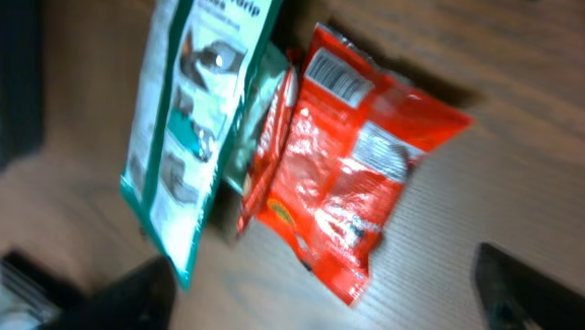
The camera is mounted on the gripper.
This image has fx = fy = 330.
[request] What's the depth to the barcode located at (332, 73)? In centimeters, please. No need to be exact. Number only.
[reply] 20
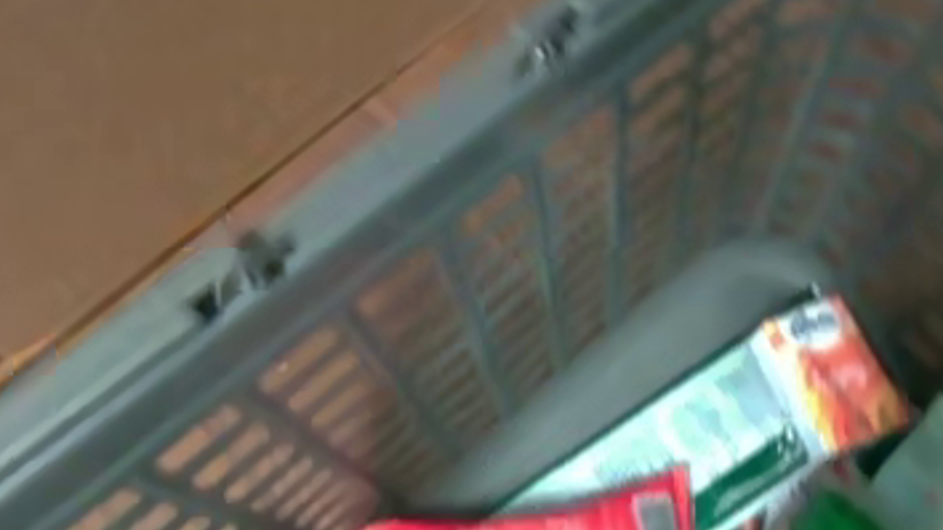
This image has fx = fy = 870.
[request] What's the depth to the orange-printed packet located at (813, 350)? In centimeters, please. No need to be exact. Number only.
[reply] 43
